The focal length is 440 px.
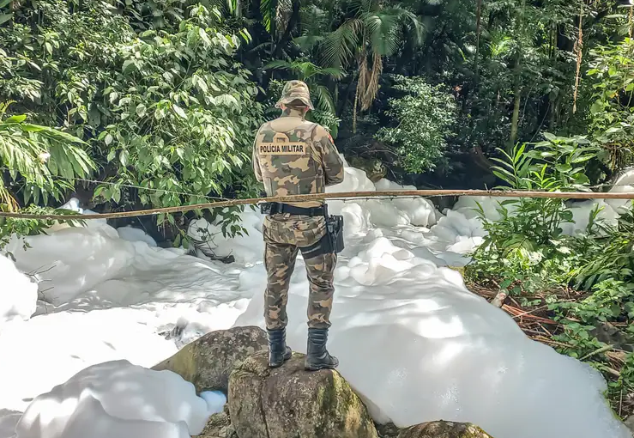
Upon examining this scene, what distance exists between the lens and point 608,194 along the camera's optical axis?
130 cm

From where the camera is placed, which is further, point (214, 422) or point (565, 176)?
point (565, 176)

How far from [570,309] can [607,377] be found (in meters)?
0.69

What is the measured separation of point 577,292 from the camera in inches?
143

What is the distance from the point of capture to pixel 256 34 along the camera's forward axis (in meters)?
10.1

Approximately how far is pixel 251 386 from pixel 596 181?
7.59 metres

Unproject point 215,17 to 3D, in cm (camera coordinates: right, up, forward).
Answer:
(-145, 289, 627)

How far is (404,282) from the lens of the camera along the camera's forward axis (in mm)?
4190

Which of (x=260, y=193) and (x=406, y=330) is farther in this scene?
(x=260, y=193)

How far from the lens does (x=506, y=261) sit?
4.20 metres

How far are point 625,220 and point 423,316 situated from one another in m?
2.18

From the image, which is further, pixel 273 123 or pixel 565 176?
pixel 565 176

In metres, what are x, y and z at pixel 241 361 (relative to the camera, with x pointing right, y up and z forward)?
(-0.48, -0.91, 2.79)

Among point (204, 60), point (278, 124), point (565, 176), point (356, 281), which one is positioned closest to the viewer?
point (278, 124)

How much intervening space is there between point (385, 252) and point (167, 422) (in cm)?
393

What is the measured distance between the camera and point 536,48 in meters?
9.09

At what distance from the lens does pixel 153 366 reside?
11.8 ft

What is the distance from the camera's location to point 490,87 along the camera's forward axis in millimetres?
9895

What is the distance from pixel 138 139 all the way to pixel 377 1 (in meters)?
6.79

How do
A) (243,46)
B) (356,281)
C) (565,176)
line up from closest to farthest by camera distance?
(565,176) → (356,281) → (243,46)

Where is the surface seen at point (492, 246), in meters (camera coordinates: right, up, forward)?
(1.77, -0.28, 4.41)

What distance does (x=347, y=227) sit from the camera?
871cm

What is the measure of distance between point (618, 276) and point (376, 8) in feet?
26.8
